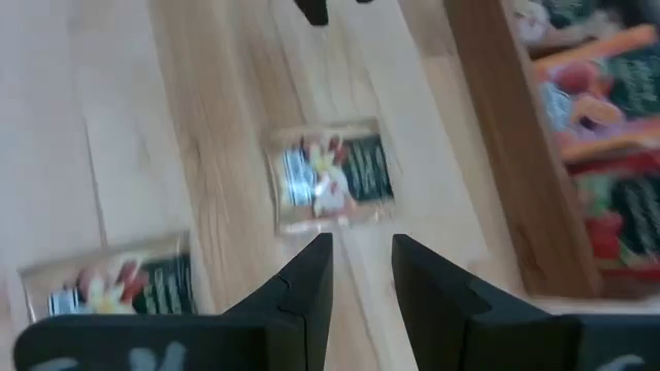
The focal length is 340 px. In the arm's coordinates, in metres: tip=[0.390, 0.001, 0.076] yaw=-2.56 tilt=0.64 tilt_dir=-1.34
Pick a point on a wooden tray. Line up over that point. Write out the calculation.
Wooden tray: pixel (537, 192)
Going straight down, the gripper lands at: (309, 254)
Error right in the image ~ 0.140 m
Error up in the image ~ 0.040 m
Image right, in the arm's axes = (cos(yaw), sin(yaw)) = (cos(-2.56), sin(-2.56)) = (-0.836, -0.549)
Image up, in the arm's axes = (-sin(yaw), cos(yaw)) = (0.549, -0.836)
Move = error right * image right + error up * image up = 0.140 * (-0.836, -0.549) + 0.040 * (0.549, -0.836) = (-0.095, -0.110) m
New position = tip + move = (0.390, 0.001) + (-0.095, -0.110) = (0.295, -0.109) m
Length of the move = sqrt((-0.095)**2 + (-0.110)**2) = 0.145 m
Lined up before moving (within 0.02 m)? 0.145 >= 0.02, so no
